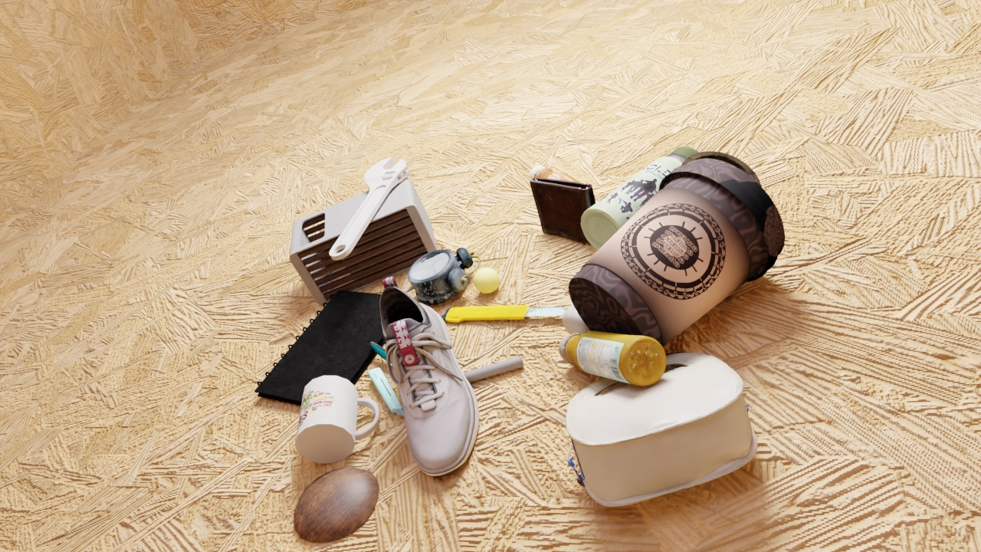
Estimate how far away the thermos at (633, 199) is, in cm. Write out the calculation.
Opposite edges: (587, 242), (686, 146)
Actual size across the view ~ 20.7 cm
Apparent size = sqrt((686 - 587)**2 + (242 - 146)**2) = 138 px
Focal length ~ 700 px
Depth = focal length * actual size / apparent size = 700 * 20.7 / 138 = 105.0 cm
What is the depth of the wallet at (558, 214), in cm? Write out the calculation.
Opposite edges: (534, 199), (594, 199)
Actual size across the view ~ 9.5 cm
Apparent size = 594 - 534 = 60 px
Depth = focal length * actual size / apparent size = 700 * 9.5 / 60 = 110.8 cm
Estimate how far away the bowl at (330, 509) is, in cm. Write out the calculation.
Opposite edges: (296, 505), (375, 505)
Actual size across the view ~ 9.7 cm
Apparent size = 375 - 296 = 79 px
Depth = focal length * actual size / apparent size = 700 * 9.7 / 79 = 85.9 cm
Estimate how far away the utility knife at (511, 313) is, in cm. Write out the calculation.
Opposite edges: (442, 315), (564, 310)
Actual size across the view ~ 17.9 cm
Apparent size = sqrt((564 - 442)**2 + (315 - 310)**2) = 122 px
Depth = focal length * actual size / apparent size = 700 * 17.9 / 122 = 102.7 cm
